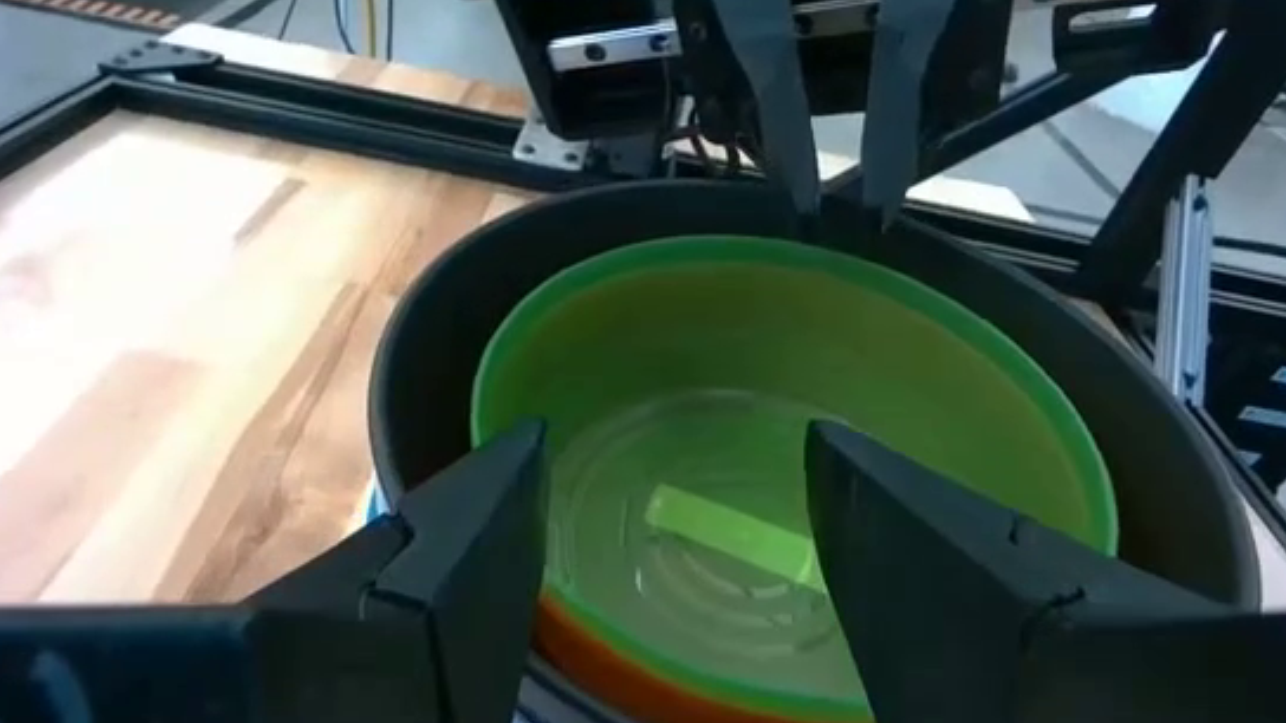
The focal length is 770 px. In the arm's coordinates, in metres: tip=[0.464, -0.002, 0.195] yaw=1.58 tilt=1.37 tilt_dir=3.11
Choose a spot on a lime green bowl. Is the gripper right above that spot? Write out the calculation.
Lime green bowl: at (778, 417)
Going straight down, the gripper lands: below the picture
Error right in the picture ≈ 0.040 m
Error up in the picture ≈ 0.066 m
Picture right, in the arm's axes = (cos(yaw), sin(yaw)) = (cos(1.58), sin(1.58)) = (-0.009, 1.000)
Picture up, in the arm's axes = (-sin(yaw), cos(yaw)) = (-1.000, -0.009)
Move = error right · picture right + error up · picture up = 0.040 · (-0.009, 1.000) + 0.066 · (-1.000, -0.009) = (-0.066, 0.039) m
Target = tip + move = (0.464, -0.002) + (-0.066, 0.039) = (0.398, 0.037) m
Length of the move = √((-0.066)² + 0.039²) = 0.077 m
Lined up (within 0.02 m)? 0.077 ≥ 0.02, so no
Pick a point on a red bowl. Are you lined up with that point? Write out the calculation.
Red bowl: at (656, 693)
Going straight down, the gripper lands: below the picture
Error right in the picture ≈ 0.002 m
Error up in the picture ≈ -0.018 m (measured in the arm's xy plane; from this camera angle, the point appears above the landing spot)
Picture right, in the arm's axes = (cos(yaw), sin(yaw)) = (cos(1.58), sin(1.58)) = (-0.009, 1.000)
Picture up, in the arm's axes = (-sin(yaw), cos(yaw)) = (-1.000, -0.009)
Move = error right · picture right + error up · picture up = 0.002 · (-0.009, 1.000) + (-0.018) · (-1.000, -0.009) = (0.018, 0.002) m
Target = tip + move = (0.464, -0.002) + (0.018, 0.002) = (0.482, 0.000) m
Length of the move = √(0.018² + 0.002²) = 0.018 m
Lined up (within 0.02 m)? 0.018 < 0.02, so yes
